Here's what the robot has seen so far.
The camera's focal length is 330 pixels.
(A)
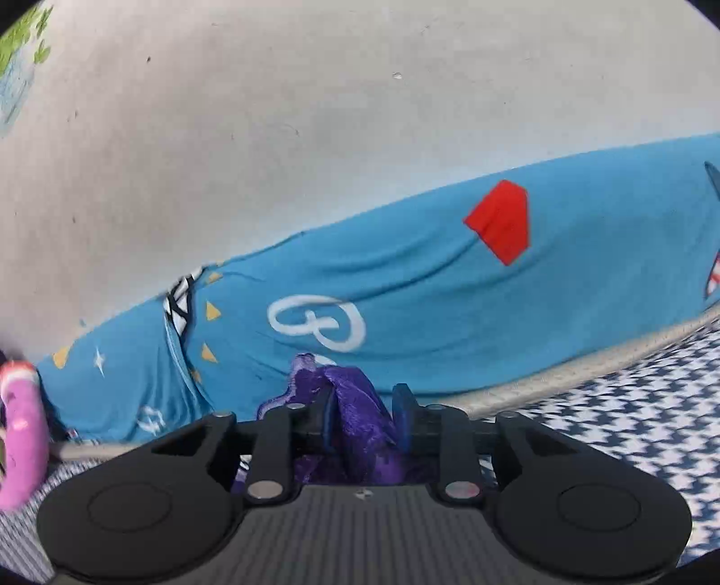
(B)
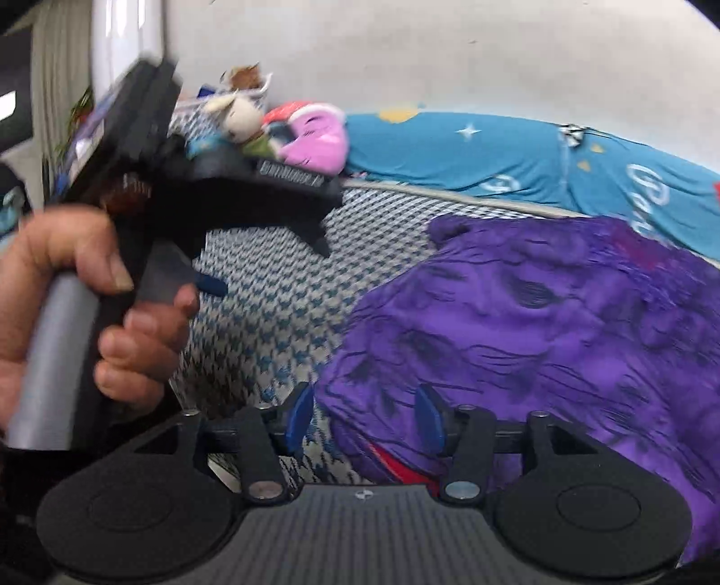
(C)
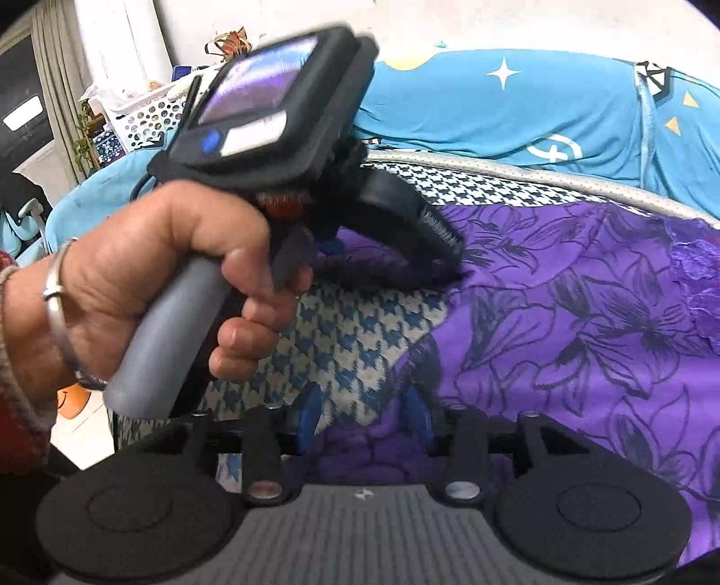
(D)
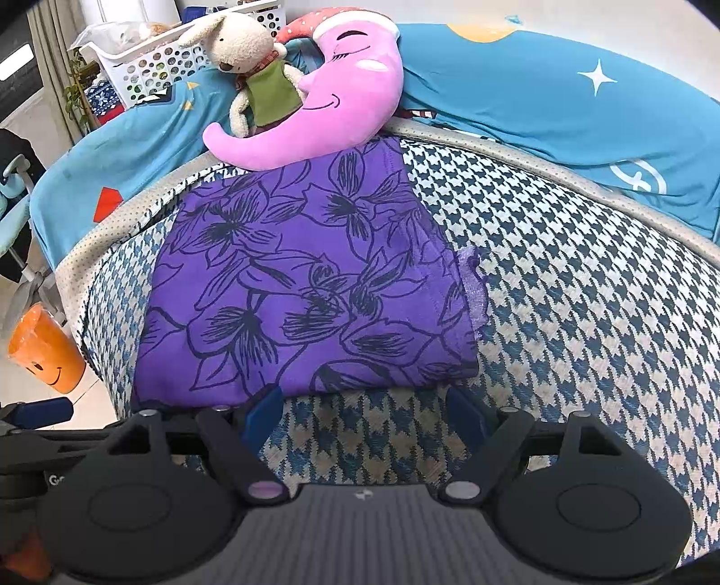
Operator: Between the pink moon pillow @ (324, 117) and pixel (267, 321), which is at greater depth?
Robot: The pink moon pillow @ (324, 117).
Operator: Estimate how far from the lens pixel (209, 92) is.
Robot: 42.0 centimetres.
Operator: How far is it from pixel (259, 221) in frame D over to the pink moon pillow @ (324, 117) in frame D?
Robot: 18.2 centimetres.
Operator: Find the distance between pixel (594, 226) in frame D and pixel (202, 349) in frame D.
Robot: 36.8 centimetres.
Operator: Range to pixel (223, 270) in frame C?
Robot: 12.1 centimetres.
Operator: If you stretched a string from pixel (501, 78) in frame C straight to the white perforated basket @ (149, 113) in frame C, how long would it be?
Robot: 66.2 centimetres.
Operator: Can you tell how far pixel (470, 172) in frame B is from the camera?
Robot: 58.0 centimetres.
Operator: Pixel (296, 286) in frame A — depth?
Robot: 28.8 centimetres.
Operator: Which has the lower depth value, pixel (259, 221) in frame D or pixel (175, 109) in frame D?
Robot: Pixel (259, 221) in frame D.
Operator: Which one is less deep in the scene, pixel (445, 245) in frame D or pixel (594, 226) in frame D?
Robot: Pixel (445, 245) in frame D.
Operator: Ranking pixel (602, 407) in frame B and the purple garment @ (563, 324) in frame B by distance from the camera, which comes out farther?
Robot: The purple garment @ (563, 324) in frame B.
